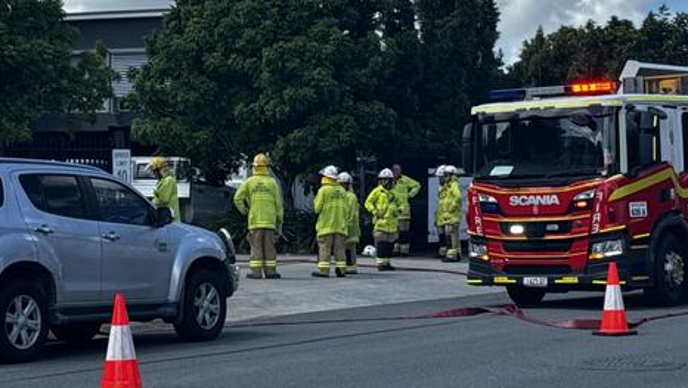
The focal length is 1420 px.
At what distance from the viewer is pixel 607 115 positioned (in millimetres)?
17771

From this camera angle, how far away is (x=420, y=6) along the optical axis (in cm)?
3630

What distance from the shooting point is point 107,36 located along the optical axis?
47.4 metres

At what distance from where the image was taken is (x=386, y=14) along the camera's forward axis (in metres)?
34.0

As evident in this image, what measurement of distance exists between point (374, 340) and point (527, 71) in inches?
1484

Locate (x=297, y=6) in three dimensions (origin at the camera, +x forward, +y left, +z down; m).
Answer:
(31.02, 1.01, -4.08)

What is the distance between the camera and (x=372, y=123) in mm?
30184

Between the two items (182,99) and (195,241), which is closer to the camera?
(195,241)

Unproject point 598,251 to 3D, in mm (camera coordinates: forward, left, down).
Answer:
(17645, -3162, 715)

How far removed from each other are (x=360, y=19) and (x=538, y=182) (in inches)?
579

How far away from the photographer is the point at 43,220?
1333cm

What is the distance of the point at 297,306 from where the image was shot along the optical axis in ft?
64.5

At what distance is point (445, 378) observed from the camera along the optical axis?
11.5 m

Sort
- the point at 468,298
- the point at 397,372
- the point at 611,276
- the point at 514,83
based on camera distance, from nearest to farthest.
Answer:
the point at 397,372 → the point at 611,276 → the point at 468,298 → the point at 514,83

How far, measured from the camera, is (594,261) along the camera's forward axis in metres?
17.7

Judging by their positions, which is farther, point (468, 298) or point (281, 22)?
point (281, 22)

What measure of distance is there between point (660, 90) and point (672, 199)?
9.08 feet

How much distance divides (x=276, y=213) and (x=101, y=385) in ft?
36.9

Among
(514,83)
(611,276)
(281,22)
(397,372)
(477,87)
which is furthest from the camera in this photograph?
(514,83)

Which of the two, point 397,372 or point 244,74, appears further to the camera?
point 244,74

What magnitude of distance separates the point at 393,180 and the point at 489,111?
933cm

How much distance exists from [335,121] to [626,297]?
1062 cm

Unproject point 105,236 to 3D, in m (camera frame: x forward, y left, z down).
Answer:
(14.02, 2.34, 0.42)
